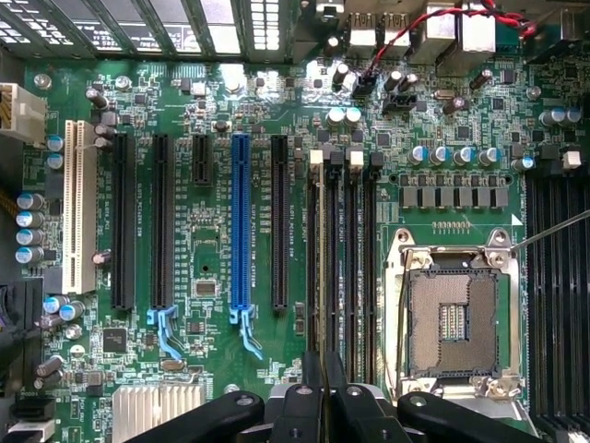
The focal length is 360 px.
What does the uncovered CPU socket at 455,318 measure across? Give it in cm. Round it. 8 cm
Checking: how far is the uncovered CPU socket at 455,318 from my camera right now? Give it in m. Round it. 0.20 m
